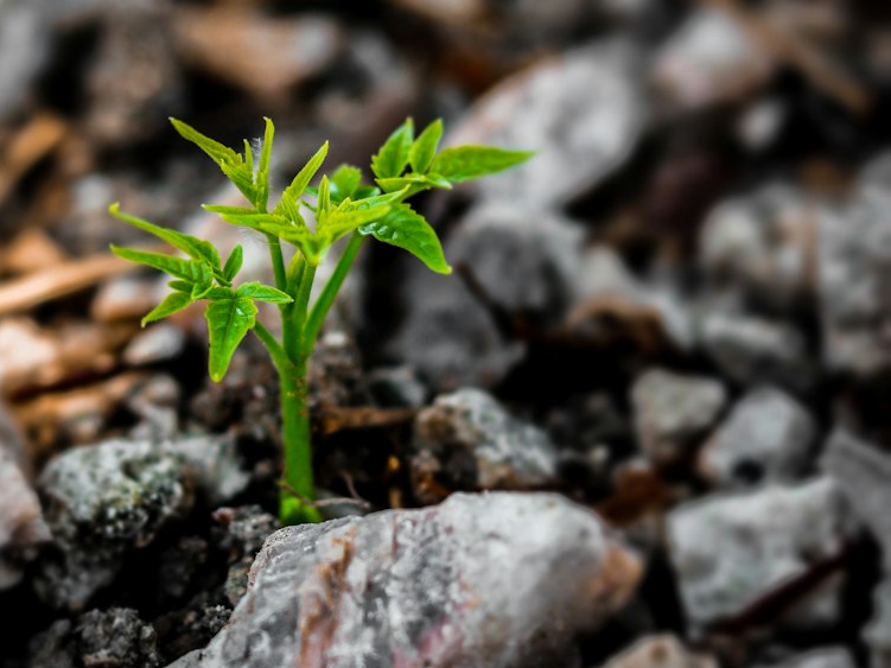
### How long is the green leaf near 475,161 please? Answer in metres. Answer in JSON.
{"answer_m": 0.011}

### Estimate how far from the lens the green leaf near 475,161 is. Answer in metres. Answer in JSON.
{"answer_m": 0.215}

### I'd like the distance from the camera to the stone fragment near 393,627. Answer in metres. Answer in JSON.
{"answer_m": 0.211}

